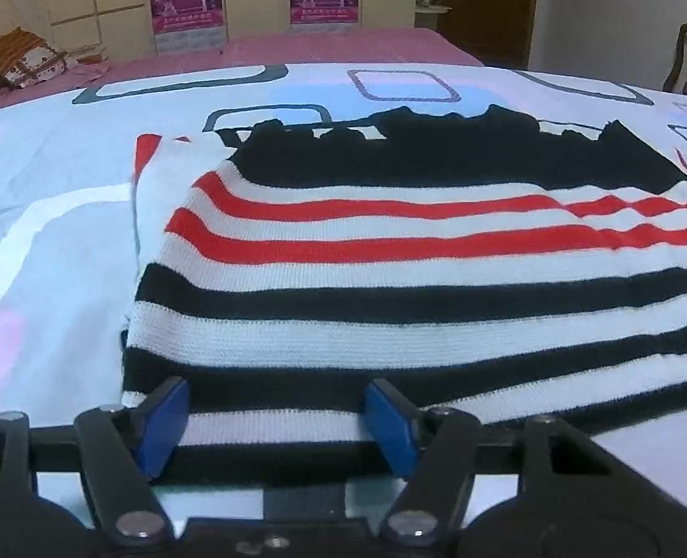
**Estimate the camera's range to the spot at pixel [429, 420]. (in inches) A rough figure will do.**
4

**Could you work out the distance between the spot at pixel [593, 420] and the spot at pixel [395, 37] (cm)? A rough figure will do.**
192

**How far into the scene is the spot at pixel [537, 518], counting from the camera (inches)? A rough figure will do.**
2

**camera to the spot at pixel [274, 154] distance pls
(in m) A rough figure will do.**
0.28

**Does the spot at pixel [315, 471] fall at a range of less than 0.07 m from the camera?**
No

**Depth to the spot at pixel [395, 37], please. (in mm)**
1746

